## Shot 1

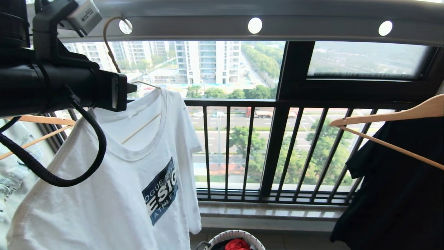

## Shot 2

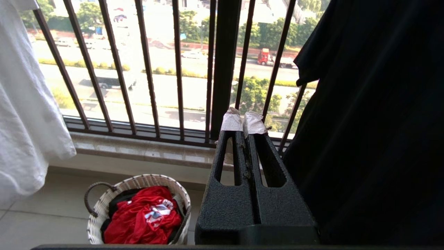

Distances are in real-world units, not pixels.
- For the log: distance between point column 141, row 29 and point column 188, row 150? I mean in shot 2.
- 674 millimetres
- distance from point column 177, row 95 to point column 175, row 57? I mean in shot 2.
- 220 millimetres
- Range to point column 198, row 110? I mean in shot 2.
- 1275 millimetres
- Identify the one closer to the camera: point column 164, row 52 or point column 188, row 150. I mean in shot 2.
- Point column 164, row 52
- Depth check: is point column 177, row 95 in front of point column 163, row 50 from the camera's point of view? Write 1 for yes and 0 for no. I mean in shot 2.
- 0
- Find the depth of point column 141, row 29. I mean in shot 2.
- 966 millimetres
